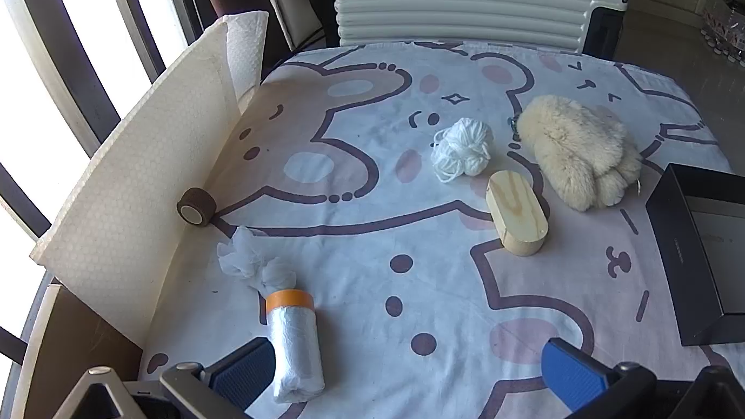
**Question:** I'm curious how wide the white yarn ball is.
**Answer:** 6.9 cm

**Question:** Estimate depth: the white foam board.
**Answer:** 34.6 cm

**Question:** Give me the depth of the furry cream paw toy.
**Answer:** 39.2 cm

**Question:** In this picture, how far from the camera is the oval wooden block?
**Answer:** 38.5 cm

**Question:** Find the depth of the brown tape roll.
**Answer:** 41.6 cm

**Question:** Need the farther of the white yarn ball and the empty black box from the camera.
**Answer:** the white yarn ball

